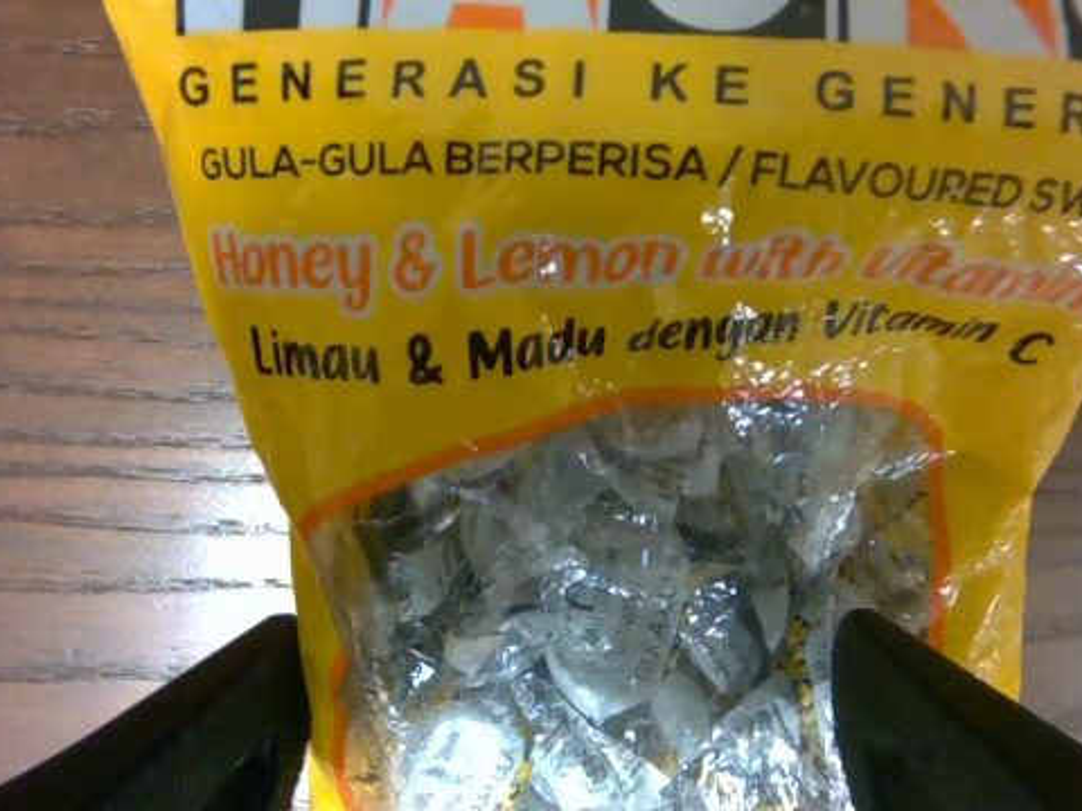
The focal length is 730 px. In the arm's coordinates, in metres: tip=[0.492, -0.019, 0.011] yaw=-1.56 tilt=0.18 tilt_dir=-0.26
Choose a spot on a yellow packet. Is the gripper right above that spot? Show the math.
Yellow packet: pixel (670, 266)
Spot straight below the gripper: (559, 670)
Offset right in the picture ~ 0.011 m
Offset up in the picture ~ 0.053 m
Picture right, in the arm's axes = (cos(yaw), sin(yaw)) = (cos(-1.56), sin(-1.56)) = (0.011, -1.000)
Picture up, in the arm's axes = (-sin(yaw), cos(yaw)) = (1.000, 0.011)
Move = offset right * picture right + offset up * picture up = 0.011 * (0.011, -1.000) + 0.053 * (1.000, 0.011) = (0.053, -0.010) m
Target = tip + move = (0.492, -0.019) + (0.053, -0.010) = (0.545, -0.029) m
Distance to move = sqrt(0.053**2 + (-0.010)**2) = 0.054 m
Lined up (within 0.02 m)? 0.054 >= 0.02, so no
